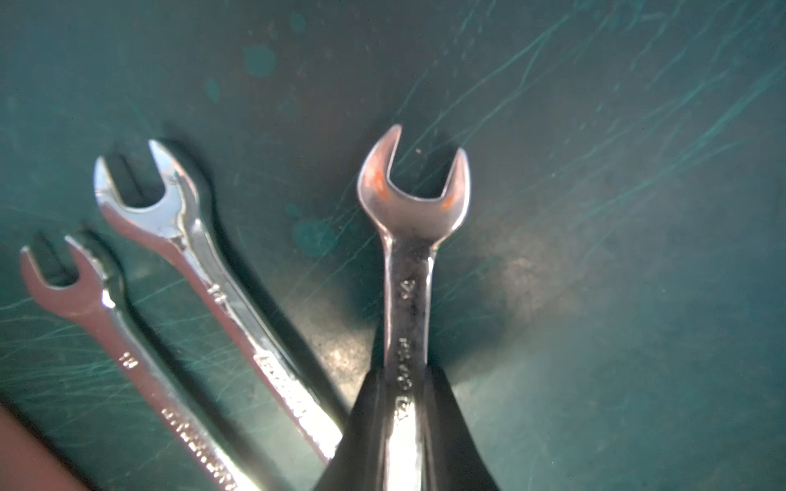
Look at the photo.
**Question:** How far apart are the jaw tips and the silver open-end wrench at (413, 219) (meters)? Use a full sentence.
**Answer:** From the fingertips, the distance to the silver open-end wrench at (413, 219) comes to 0.058 m.

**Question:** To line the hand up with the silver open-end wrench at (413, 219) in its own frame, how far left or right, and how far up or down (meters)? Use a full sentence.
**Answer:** The alignment correction needed for the silver open-end wrench at (413, 219) in the gripper frame is 0.006 m to the right and 0.057 m up.

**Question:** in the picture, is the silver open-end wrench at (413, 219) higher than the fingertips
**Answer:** Yes.

